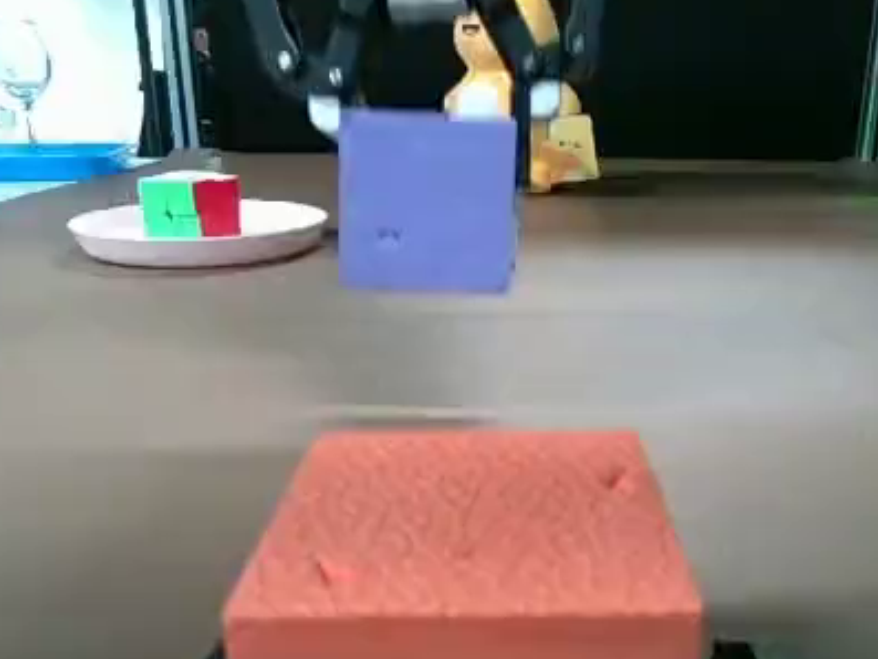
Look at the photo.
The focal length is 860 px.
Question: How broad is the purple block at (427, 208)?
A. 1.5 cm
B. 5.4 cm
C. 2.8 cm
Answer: B

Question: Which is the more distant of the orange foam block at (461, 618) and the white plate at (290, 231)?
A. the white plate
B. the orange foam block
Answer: A

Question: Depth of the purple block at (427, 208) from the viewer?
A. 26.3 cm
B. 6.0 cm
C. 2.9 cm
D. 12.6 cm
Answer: A

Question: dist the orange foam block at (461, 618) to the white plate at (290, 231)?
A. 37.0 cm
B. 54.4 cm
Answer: B

